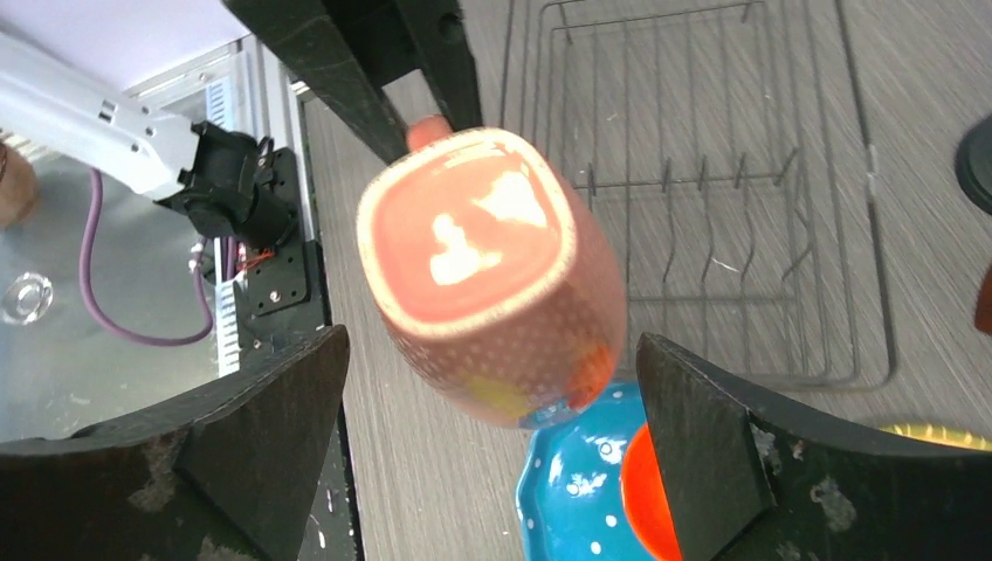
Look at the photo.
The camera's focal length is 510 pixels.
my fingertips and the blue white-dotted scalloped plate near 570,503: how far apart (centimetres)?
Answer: 30.7 centimeters
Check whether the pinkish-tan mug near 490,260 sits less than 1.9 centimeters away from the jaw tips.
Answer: no
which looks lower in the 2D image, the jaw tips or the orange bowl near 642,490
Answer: the orange bowl near 642,490
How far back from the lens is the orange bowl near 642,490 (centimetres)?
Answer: 34.9 centimeters
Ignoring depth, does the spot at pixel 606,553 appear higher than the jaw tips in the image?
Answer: no
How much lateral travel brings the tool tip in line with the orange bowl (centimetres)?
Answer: right 10.3 centimeters
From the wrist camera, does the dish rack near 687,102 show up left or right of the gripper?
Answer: right
